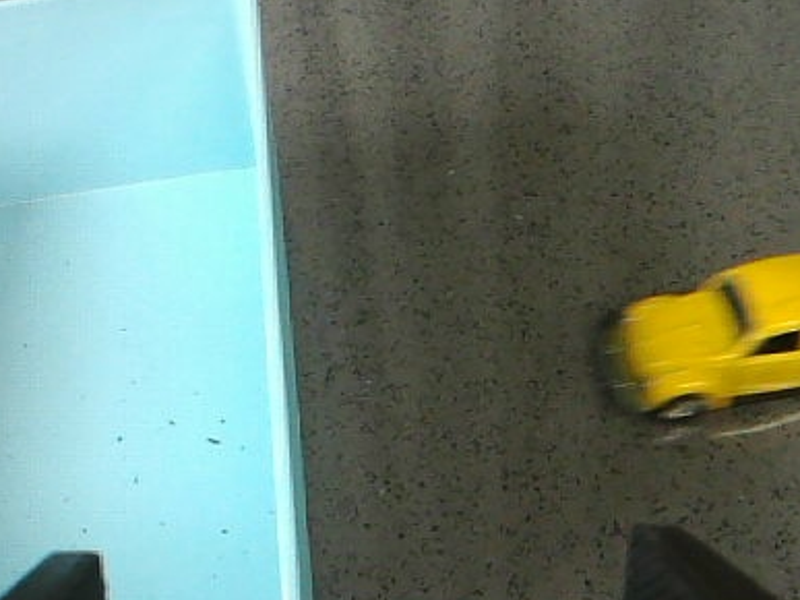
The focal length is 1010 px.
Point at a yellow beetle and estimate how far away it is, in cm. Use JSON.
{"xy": [796, 319], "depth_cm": 34.4}
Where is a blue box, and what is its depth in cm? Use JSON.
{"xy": [11, 317], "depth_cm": 45.1}
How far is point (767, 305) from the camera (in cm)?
35.0
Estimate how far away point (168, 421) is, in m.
0.404
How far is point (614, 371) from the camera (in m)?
0.399
